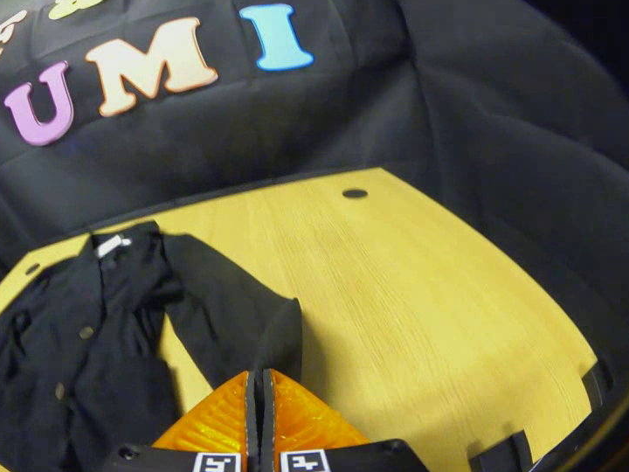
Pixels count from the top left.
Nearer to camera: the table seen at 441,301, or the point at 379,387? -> point at 379,387
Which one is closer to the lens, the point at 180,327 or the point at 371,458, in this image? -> point at 371,458
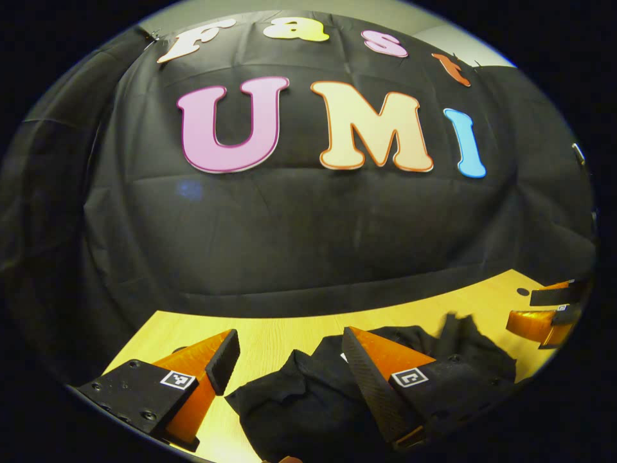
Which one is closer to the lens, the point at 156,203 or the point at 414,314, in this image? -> point at 414,314
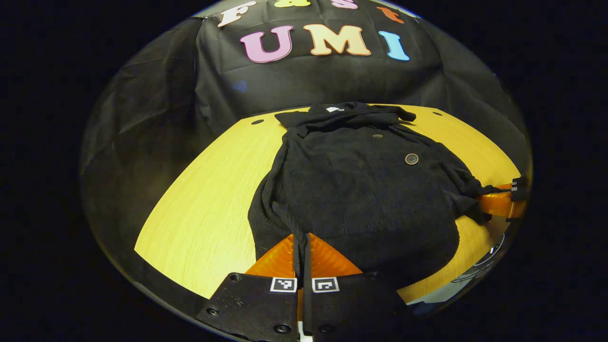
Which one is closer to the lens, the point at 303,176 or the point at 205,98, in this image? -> point at 303,176
